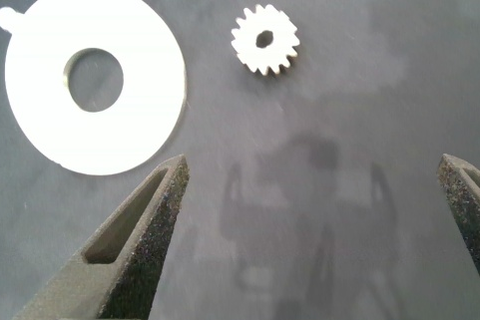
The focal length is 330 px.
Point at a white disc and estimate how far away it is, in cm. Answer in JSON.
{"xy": [102, 143], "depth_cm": 24.7}
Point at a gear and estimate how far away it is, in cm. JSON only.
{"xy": [265, 40], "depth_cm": 22.9}
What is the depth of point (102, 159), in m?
0.249
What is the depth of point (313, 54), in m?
0.238
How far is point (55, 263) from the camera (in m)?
0.267
